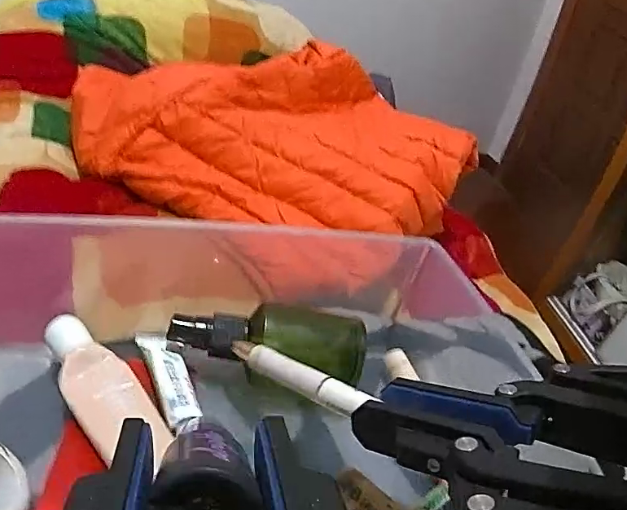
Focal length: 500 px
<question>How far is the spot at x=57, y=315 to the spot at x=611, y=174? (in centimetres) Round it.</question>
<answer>~148 centimeters</answer>
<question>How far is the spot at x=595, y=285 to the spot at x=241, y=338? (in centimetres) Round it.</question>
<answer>~157 centimeters</answer>
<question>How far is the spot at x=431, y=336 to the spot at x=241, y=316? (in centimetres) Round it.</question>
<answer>~11 centimeters</answer>
